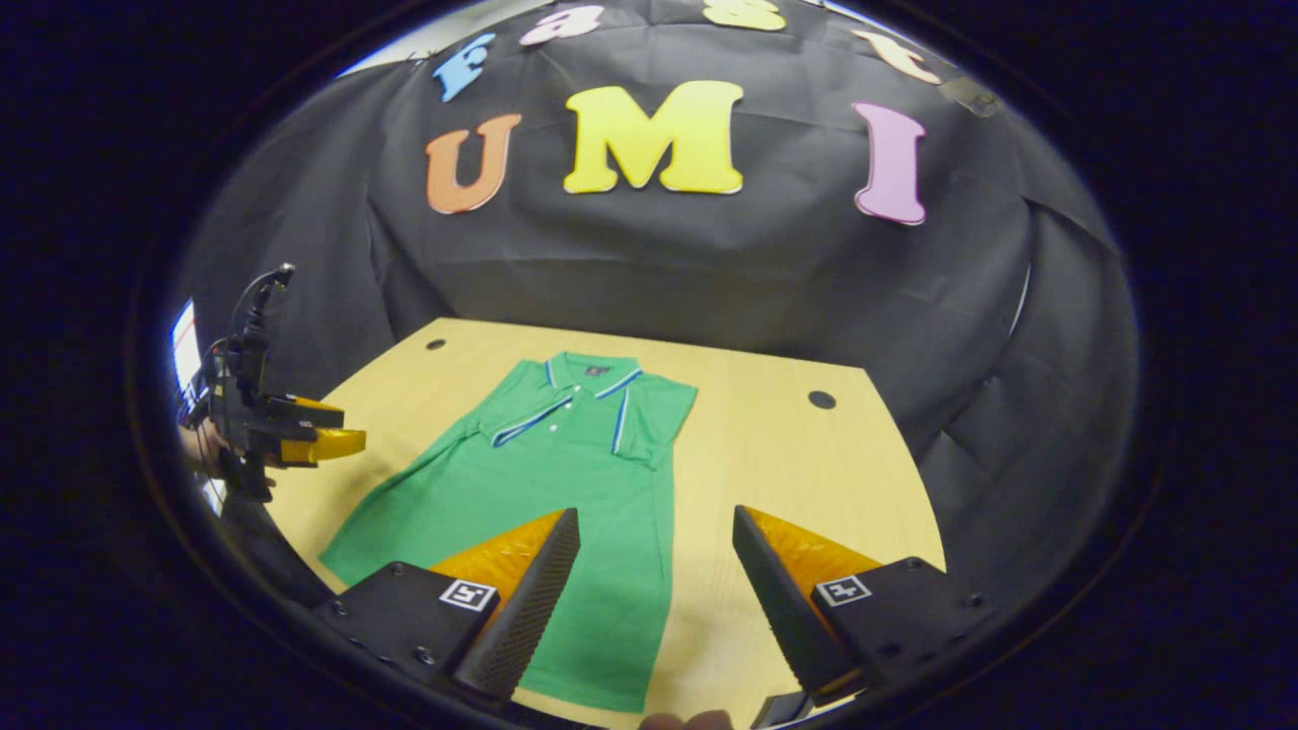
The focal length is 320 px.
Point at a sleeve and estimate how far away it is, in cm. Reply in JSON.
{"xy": [655, 398], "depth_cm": 50.8}
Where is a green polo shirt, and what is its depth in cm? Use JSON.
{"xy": [561, 444], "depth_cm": 41.1}
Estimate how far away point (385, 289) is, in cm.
67.9
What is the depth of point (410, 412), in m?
0.448
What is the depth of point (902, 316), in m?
0.511
